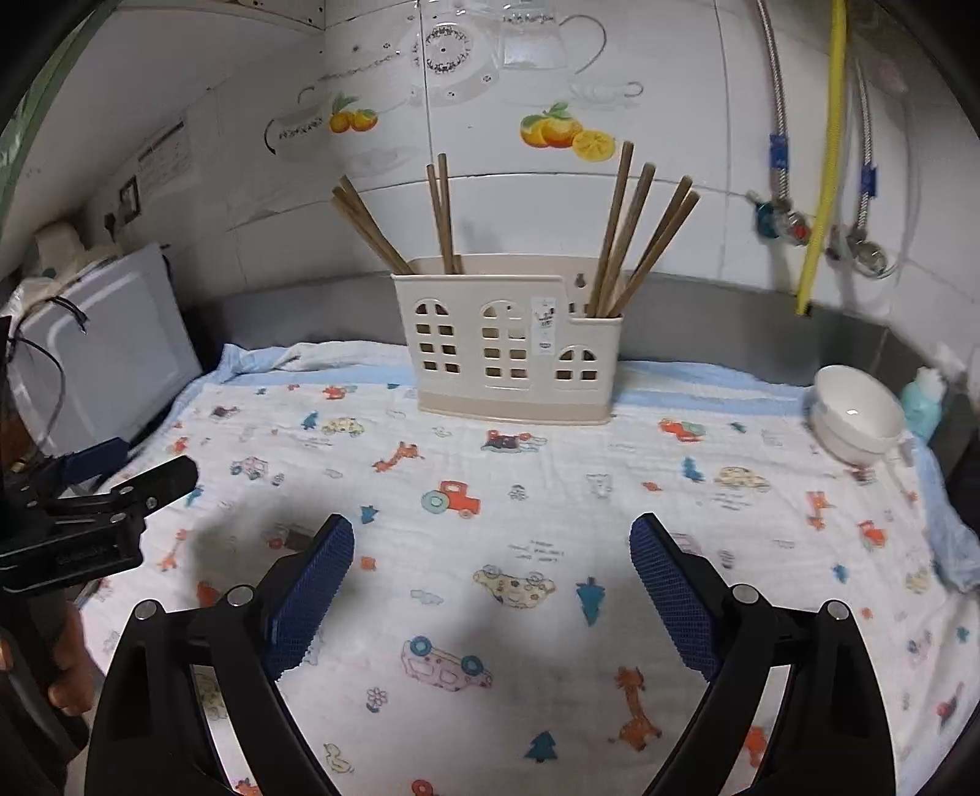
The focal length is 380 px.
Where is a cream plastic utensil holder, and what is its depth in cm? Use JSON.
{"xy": [501, 341], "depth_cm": 31.2}
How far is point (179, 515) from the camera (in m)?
0.27
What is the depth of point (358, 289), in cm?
42.9
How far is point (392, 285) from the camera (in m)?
0.42
